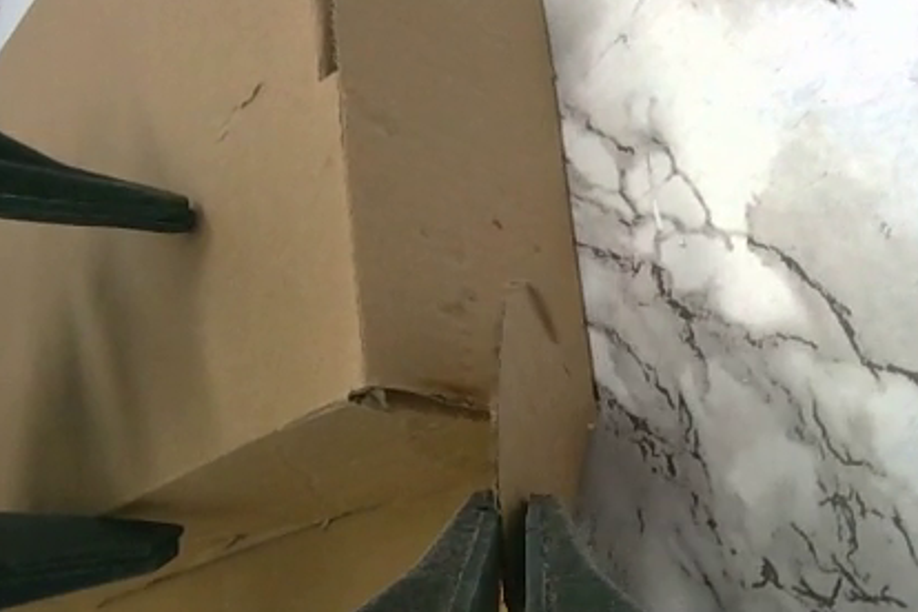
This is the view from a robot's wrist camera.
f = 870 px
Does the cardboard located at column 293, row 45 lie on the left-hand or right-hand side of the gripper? Left
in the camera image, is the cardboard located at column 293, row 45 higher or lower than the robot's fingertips Higher
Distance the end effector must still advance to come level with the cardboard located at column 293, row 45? ~76 millimetres
